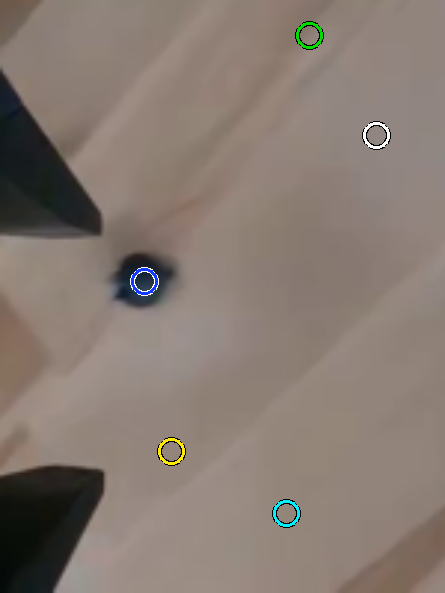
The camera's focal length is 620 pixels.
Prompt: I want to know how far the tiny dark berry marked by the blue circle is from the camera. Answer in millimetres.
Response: Approximately 165 mm

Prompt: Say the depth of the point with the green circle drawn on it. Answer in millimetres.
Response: Approximately 158 mm

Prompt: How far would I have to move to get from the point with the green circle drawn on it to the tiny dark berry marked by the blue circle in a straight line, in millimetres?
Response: Approximately 75 mm

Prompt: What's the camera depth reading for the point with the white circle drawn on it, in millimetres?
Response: Approximately 152 mm

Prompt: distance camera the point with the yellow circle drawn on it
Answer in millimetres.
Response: Approximately 167 mm

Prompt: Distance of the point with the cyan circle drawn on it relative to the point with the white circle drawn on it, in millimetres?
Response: Approximately 96 mm

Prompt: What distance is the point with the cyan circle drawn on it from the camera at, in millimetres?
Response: Approximately 157 mm

